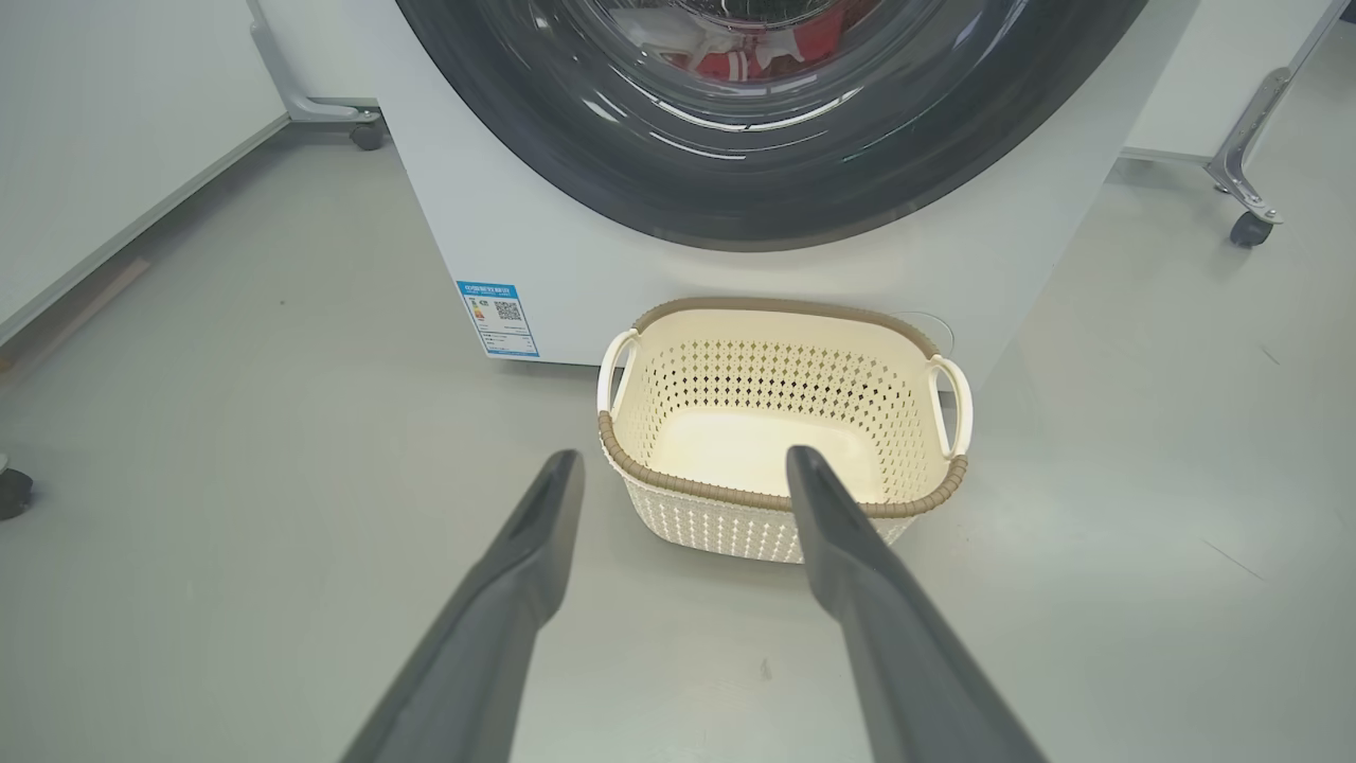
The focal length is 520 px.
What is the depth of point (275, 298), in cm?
74.2
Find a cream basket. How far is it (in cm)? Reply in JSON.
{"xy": [760, 377], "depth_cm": 56.0}
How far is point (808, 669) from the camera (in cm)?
42.0
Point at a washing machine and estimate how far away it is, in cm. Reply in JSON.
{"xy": [844, 152], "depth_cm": 35.5}
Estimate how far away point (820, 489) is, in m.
0.089
